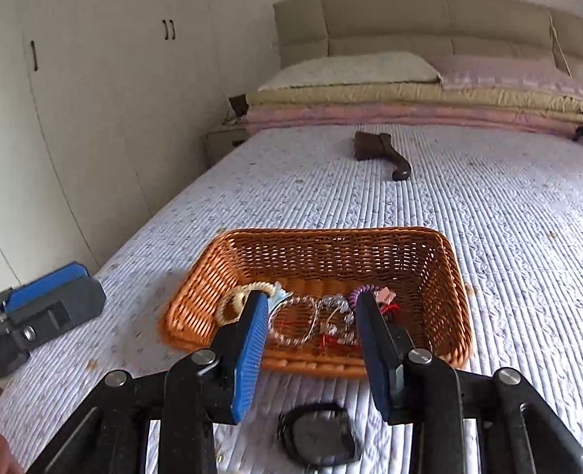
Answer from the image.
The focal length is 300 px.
the light blue clip at x=278, y=292 distance from viewpoint = 33 cm
Euclidean distance the wicker basket at x=443, y=283 to the light blue clip at x=278, y=292 = 17 cm
estimated depth of the dark wooden brush at x=381, y=152 = 71 cm
point x=139, y=98 distance from lens = 124 cm
3D distance between the black watch at x=320, y=434 and the dark wooden brush at x=381, y=152 = 65 cm
Euclidean distance point x=296, y=57 to point x=318, y=9 = 31 cm
